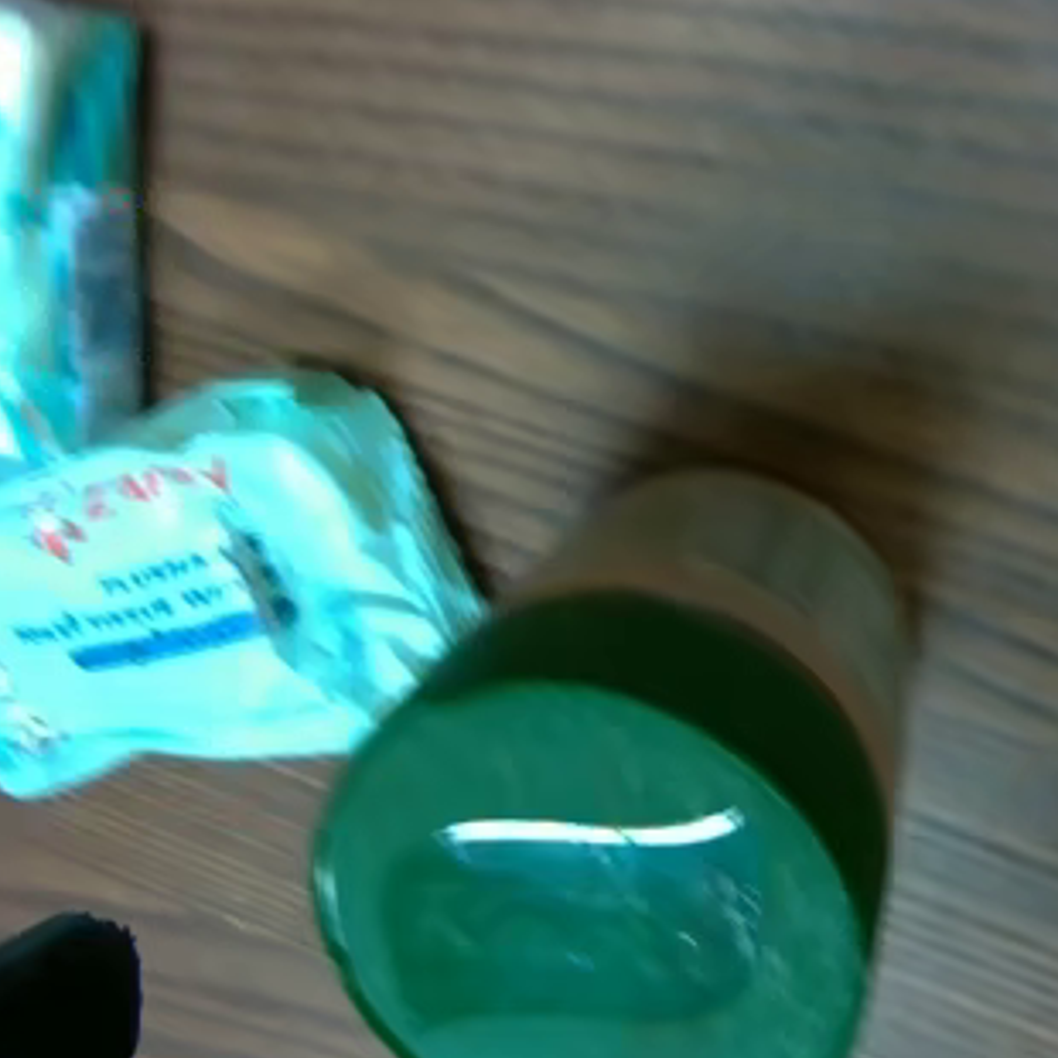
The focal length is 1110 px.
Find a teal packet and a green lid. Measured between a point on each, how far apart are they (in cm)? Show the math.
Teal packet: at (186, 595), depth ~ 19.0 cm
Green lid: at (602, 848), depth ~ 11.1 cm
Difference in the image plane ~ 8.0 cm
Depth difference = 19.0 - 11.1 = 7.9 cm
Straight-line distance = sqrt(difference in the image plane**2 + depth difference**2) = sqrt(8.0**2 + 7.9**2) = 11.2 cm
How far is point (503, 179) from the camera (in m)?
0.180
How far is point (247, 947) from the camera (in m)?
0.260
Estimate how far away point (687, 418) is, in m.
0.186
